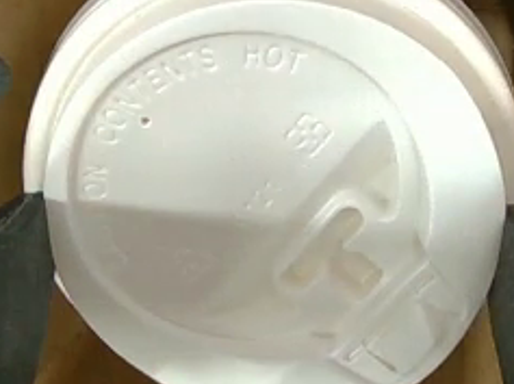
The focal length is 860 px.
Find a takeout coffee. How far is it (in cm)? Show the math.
Pixel: (248, 178)
Edges: (42, 83), (497, 254)
Apparent size = √((497 − 42)² + (254 − 83)²) = 486 px
Actual size ≈ 7.9 cm
Depth = focal length × actual size ÷ apparent size = 860 × 7.9 ÷ 486 = 14.0 cm
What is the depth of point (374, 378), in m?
0.150
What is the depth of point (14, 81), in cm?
15.5
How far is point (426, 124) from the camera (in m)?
0.133
